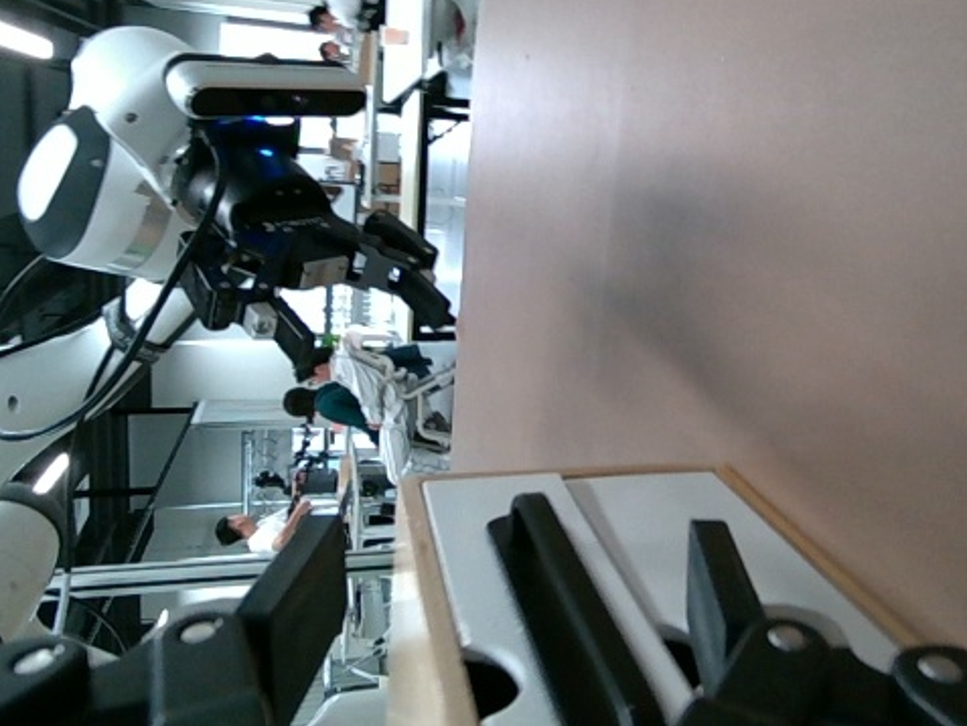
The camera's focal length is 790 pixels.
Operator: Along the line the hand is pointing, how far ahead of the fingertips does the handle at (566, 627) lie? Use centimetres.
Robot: 11.3 cm
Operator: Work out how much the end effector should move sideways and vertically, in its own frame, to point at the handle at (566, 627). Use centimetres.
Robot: right by 1.0 cm, then down by 8.7 cm
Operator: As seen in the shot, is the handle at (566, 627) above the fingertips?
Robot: no
